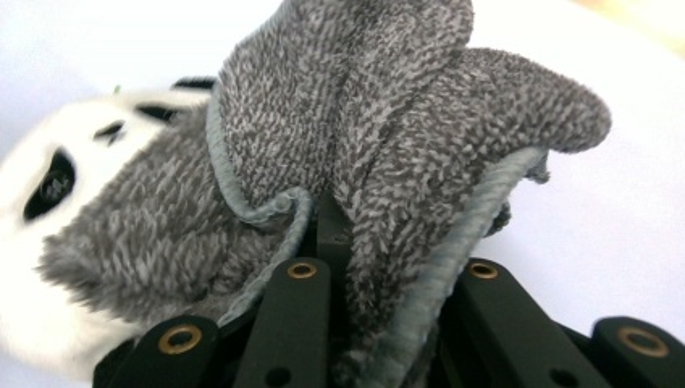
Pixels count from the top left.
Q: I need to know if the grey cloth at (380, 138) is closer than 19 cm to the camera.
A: yes
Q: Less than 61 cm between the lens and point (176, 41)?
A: yes
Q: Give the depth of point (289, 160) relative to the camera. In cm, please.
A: 10.7 cm
